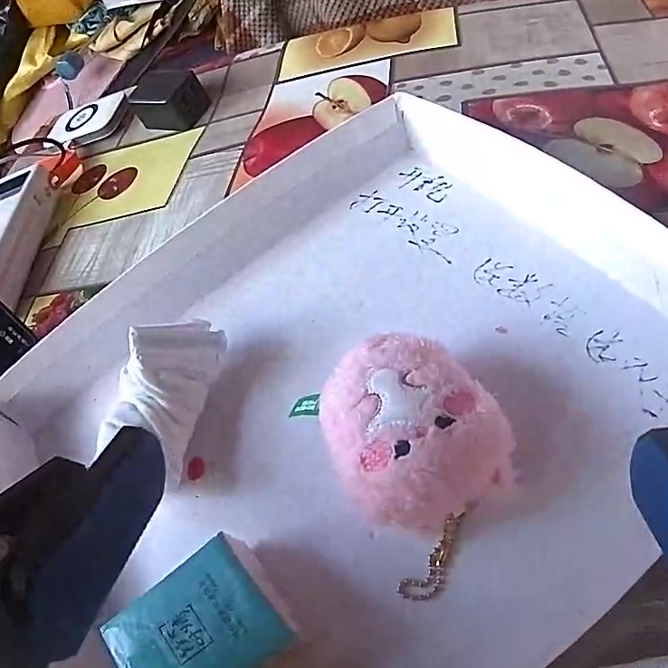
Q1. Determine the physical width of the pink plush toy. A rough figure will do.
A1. ~0.06 m

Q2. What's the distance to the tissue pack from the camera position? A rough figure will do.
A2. ~0.16 m

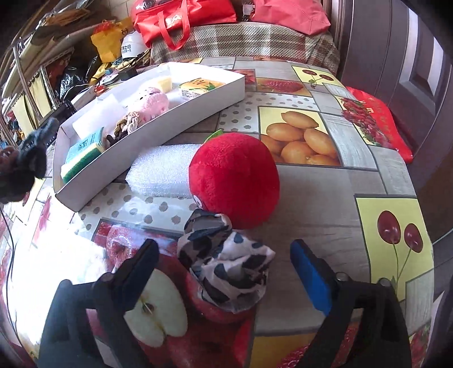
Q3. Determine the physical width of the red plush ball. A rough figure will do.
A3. ~0.06 m

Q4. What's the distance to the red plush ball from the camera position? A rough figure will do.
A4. ~0.10 m

